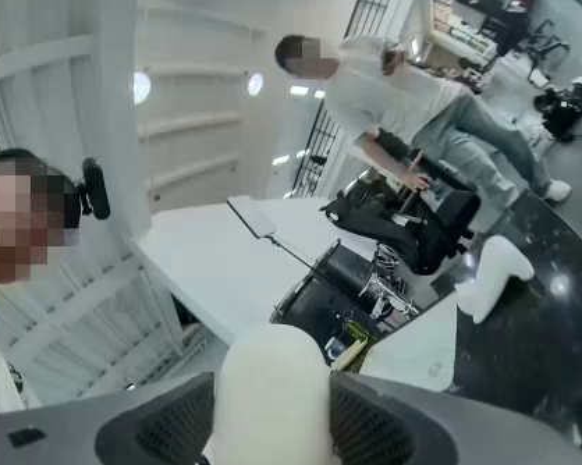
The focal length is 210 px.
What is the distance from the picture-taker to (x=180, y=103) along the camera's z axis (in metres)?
4.696

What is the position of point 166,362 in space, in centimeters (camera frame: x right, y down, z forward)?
(-238.1, 241.9, 309.3)

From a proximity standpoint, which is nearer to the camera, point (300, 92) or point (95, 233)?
point (95, 233)

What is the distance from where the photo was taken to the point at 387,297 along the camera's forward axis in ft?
2.160

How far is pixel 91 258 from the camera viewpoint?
4.801ft

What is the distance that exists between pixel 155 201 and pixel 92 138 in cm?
476.5

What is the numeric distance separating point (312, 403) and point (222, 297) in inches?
60.51

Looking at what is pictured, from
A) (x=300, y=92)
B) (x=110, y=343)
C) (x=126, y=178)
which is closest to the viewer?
(x=126, y=178)

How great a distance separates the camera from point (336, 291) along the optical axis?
1924 millimetres

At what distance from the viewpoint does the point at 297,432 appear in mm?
64

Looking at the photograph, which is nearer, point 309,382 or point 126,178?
point 309,382

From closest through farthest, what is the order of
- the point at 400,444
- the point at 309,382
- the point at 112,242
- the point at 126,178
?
the point at 400,444
the point at 309,382
the point at 126,178
the point at 112,242

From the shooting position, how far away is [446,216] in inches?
38.90

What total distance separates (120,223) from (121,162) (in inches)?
24.33

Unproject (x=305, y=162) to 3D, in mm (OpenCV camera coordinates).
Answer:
(489, -2308, 6933)

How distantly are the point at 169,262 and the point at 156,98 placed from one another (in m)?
4.823

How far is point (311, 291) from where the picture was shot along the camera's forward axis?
1866 millimetres

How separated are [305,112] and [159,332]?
6704 mm

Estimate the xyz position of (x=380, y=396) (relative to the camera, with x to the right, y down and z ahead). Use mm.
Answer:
(32, 54, 56)

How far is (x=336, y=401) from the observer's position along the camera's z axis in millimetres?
72

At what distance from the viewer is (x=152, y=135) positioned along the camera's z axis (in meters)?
4.479

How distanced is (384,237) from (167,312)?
9.514 ft
